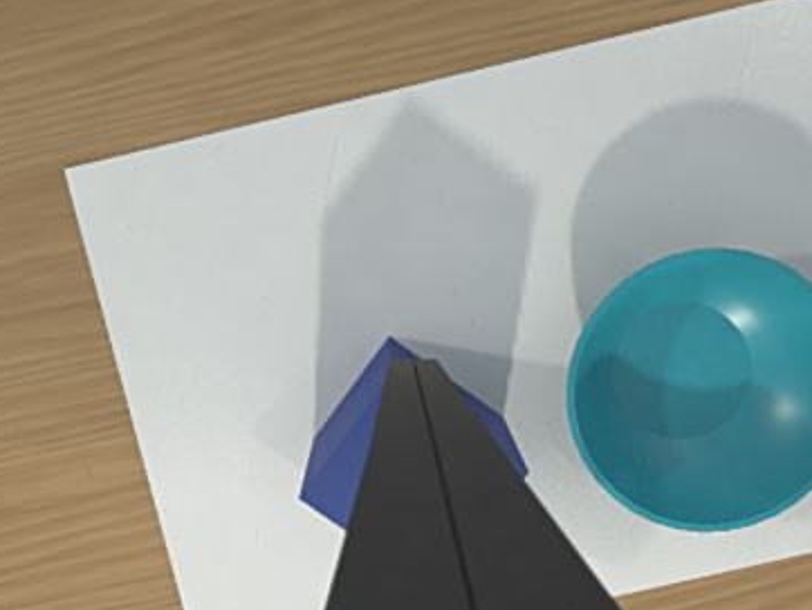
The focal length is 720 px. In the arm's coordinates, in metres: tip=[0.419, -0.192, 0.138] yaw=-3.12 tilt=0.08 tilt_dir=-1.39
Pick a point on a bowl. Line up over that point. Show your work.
Bowl: pixel (712, 389)
Where the gripper would land: (399, 280)
Error right in the image: about 0.131 m
Error up in the image: about -0.044 m
Image right, in the arm's axes = (cos(yaw), sin(yaw)) = (cos(-3.12), sin(-3.12)) = (-1.000, -0.022)
Image up, in the arm's axes = (-sin(yaw), cos(yaw)) = (0.022, -1.000)
Move = error right * image right + error up * image up = 0.131 * (-1.000, -0.022) + (-0.044) * (0.022, -1.000) = (-0.132, 0.041) m
Goal = tip + move = (0.419, -0.192) + (-0.132, 0.041) = (0.287, -0.151) m
Length of the move = sqrt((-0.132)^2 + 0.041^2) = 0.138 m
Lined up already (within 0.02 m)? 0.138 >= 0.02, so no
